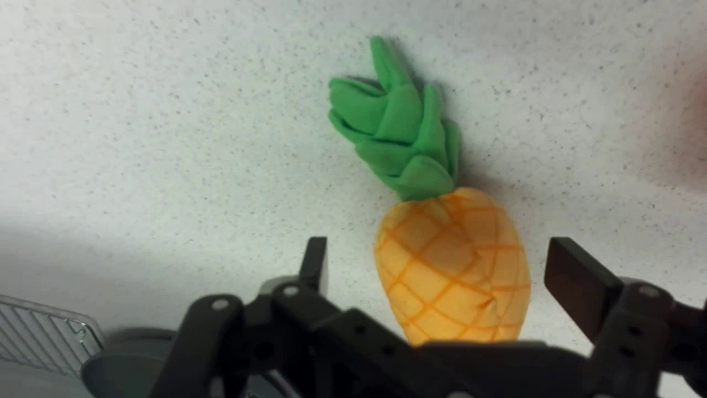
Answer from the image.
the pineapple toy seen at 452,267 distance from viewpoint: 18.2 cm
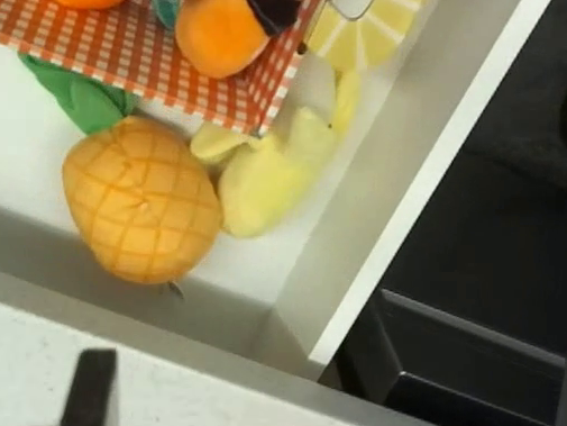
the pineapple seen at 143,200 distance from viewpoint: 45.0 cm
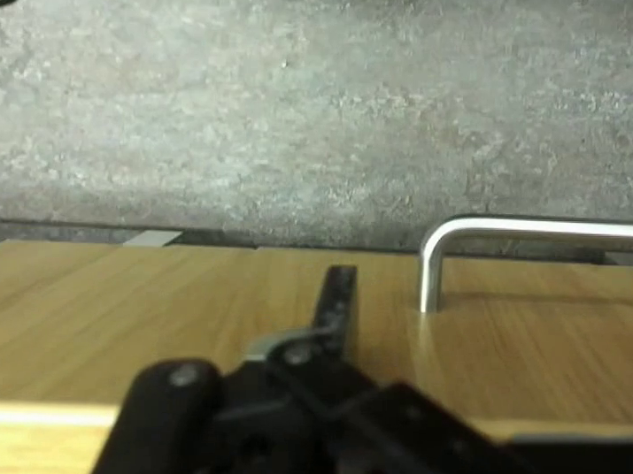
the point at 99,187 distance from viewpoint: 101.1 cm
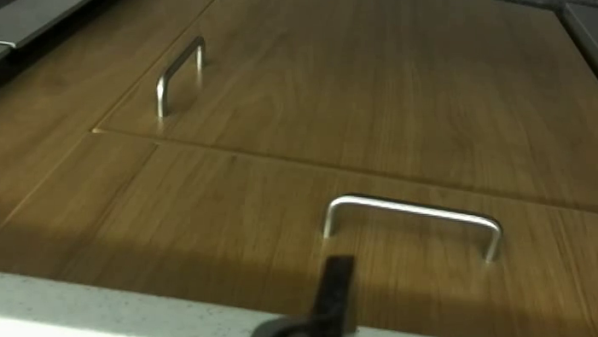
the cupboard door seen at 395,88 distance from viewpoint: 60.7 cm
